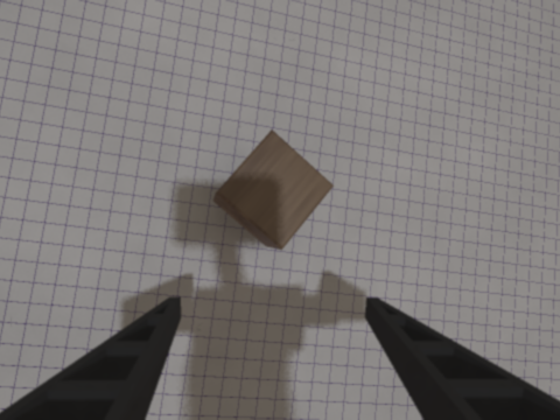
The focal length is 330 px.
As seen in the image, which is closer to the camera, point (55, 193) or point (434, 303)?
point (55, 193)

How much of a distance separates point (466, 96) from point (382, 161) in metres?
0.081

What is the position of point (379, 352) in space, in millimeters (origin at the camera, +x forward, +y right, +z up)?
(207, 61, -89)

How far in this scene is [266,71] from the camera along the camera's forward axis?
7.97 inches

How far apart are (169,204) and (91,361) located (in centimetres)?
10.6

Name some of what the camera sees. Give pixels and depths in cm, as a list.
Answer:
- cube [273,191]: 15.5 cm

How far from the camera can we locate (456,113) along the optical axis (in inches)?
9.19

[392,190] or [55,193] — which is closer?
[55,193]

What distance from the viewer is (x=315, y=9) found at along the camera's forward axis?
21.4 centimetres

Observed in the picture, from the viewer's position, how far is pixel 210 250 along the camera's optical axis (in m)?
0.187

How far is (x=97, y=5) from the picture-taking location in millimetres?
181

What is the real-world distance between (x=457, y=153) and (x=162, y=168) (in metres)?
0.195

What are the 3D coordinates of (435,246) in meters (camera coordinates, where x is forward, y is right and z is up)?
(0.222, 0.102, -0.024)

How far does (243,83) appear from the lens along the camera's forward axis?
0.651ft

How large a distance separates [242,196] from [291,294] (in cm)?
7.7

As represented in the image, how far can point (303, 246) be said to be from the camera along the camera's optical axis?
0.200 meters

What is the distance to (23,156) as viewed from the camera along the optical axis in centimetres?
16.6
